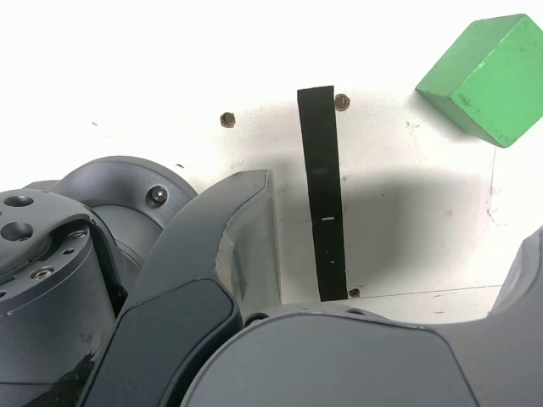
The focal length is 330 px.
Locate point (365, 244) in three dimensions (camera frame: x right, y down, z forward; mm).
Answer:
(64, 27, 221)

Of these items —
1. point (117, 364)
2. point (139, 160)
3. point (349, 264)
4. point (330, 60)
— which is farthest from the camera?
point (349, 264)

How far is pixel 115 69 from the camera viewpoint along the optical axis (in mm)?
177

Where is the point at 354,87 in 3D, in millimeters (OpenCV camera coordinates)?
(46, -63, 179)

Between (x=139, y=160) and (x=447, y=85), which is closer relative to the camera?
(x=447, y=85)

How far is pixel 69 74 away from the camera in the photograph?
178 millimetres

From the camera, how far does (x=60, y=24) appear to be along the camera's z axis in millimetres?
168

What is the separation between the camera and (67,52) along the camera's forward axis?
173 millimetres

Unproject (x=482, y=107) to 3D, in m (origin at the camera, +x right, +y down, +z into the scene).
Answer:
(0.093, -0.042, 0.144)

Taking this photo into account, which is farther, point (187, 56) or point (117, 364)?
point (187, 56)

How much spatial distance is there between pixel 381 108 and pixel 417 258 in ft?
0.350

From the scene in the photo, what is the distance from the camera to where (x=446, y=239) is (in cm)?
21.9

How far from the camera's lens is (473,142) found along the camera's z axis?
0.625 ft

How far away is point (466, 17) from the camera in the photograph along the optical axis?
0.164 meters

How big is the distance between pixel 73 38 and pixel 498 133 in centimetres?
21.4

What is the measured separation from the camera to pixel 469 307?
24.2 cm

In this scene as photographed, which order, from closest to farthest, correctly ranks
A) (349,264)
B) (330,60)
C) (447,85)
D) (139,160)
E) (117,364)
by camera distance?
(117,364), (447,85), (330,60), (139,160), (349,264)

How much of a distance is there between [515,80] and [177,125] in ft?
0.540

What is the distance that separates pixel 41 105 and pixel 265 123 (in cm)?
12.7

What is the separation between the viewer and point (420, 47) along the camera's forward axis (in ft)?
0.557

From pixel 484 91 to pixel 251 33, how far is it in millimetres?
112

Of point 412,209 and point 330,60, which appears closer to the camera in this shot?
point 330,60

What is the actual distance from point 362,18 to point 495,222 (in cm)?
15.3
